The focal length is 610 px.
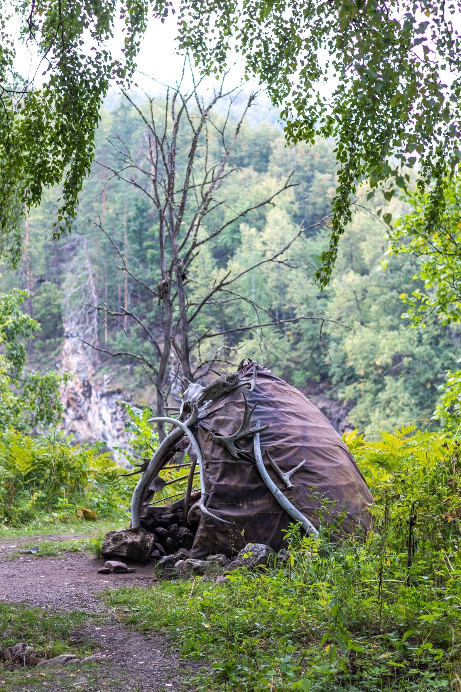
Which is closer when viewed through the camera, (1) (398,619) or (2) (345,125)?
(1) (398,619)

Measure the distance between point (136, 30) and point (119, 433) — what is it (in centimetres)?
4547

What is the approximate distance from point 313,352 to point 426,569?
1935 inches

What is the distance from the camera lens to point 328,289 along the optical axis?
56.6 meters

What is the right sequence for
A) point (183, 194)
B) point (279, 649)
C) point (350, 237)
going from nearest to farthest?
point (279, 649) → point (183, 194) → point (350, 237)

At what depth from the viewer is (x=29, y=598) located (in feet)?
14.9

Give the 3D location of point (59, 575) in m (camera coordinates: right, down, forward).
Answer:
(-1.51, 2.03, 5.43)

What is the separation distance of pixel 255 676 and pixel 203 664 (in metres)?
0.43

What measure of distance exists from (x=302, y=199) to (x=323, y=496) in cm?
6707

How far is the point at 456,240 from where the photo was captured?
10.2 m

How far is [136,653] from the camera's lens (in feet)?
11.1

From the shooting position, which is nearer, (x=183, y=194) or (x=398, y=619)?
(x=398, y=619)

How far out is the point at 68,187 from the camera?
4828 millimetres

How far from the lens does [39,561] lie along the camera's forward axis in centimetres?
609

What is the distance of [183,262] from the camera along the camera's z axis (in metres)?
9.91

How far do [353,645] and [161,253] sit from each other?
8368 millimetres

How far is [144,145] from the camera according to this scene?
168 ft

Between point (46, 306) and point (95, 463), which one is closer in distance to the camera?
point (95, 463)

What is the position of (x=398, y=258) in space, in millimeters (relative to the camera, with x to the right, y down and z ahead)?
(12706, -6645, 46469)

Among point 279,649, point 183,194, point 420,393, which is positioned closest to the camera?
point 279,649

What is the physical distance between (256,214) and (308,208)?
19.2 ft

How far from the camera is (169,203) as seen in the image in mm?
9773

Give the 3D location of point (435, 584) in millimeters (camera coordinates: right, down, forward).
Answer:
(1298, 1504, 3881)
